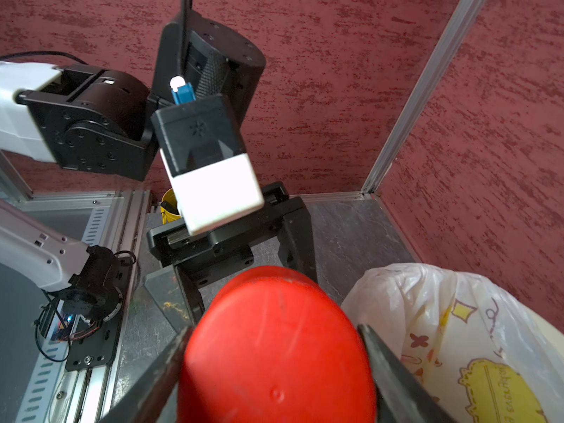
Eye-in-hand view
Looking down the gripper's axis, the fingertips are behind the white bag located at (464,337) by 113 mm.
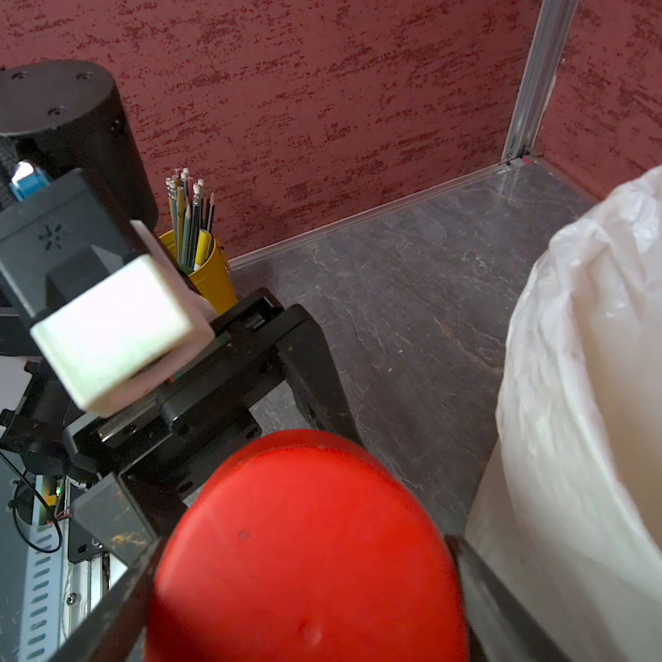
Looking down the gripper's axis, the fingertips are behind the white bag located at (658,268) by 92 mm.
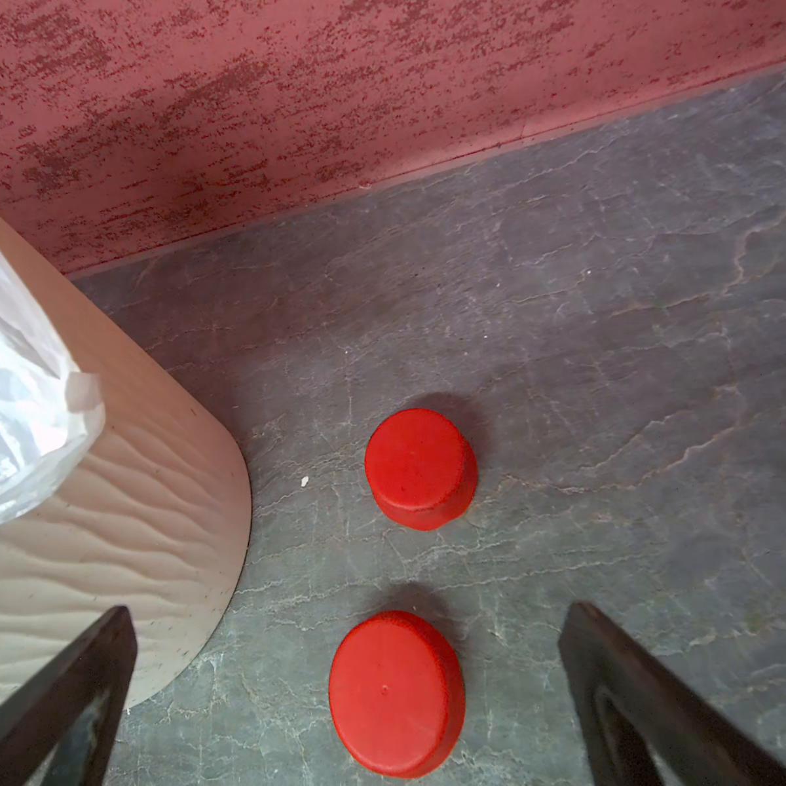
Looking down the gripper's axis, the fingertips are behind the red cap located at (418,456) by 164 mm.
